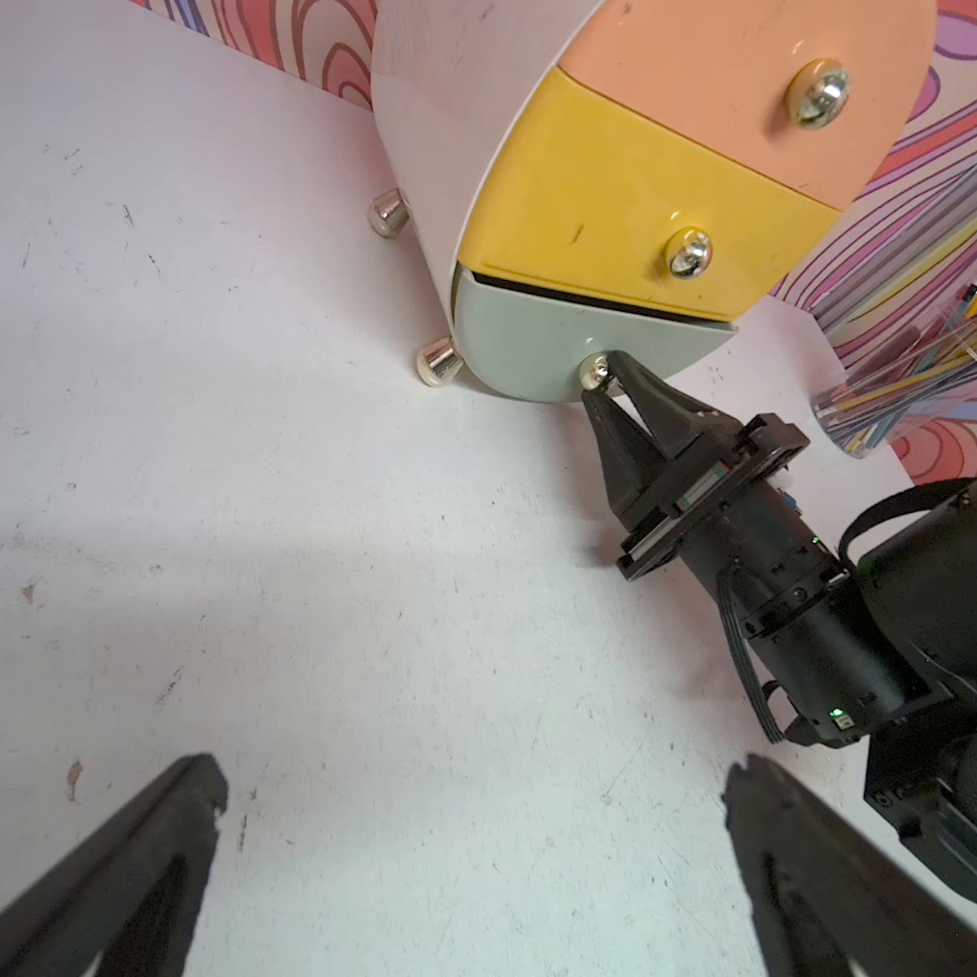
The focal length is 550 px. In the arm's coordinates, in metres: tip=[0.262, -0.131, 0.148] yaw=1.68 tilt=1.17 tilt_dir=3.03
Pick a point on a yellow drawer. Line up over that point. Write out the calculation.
Yellow drawer: pixel (594, 185)
Where the gripper would land: (289, 852)
Offset right in the image: about 0.047 m
Offset up in the image: about 0.207 m
Image right, in the arm's axes = (cos(yaw), sin(yaw)) = (cos(1.68), sin(1.68)) = (-0.109, 0.994)
Image up, in the arm's axes = (-sin(yaw), cos(yaw)) = (-0.994, -0.109)
Move = offset right * image right + offset up * image up = 0.047 * (-0.109, 0.994) + 0.207 * (-0.994, -0.109) = (-0.211, 0.024) m
Goal = tip + move = (0.262, -0.131) + (-0.211, 0.024) = (0.051, -0.107) m
Distance to move = sqrt((-0.211)^2 + 0.024^2) = 0.212 m
Already lined up (within 0.02 m)? 0.212 >= 0.02, so no
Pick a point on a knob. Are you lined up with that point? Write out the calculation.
Knob: pixel (817, 93)
Where the gripper would land: (289, 852)
Offset right in the image: about 0.109 m
Offset up in the image: about 0.221 m
Image right, in the arm's axes = (cos(yaw), sin(yaw)) = (cos(1.68), sin(1.68)) = (-0.109, 0.994)
Image up, in the arm's axes = (-sin(yaw), cos(yaw)) = (-0.994, -0.109)
Move = offset right * image right + offset up * image up = 0.109 * (-0.109, 0.994) + 0.221 * (-0.994, -0.109) = (-0.232, 0.084) m
Goal = tip + move = (0.262, -0.131) + (-0.232, 0.084) = (0.030, -0.047) m
Distance to move = sqrt((-0.232)^2 + 0.084^2) = 0.247 m
Lined up (within 0.02 m)? 0.247 >= 0.02, so no
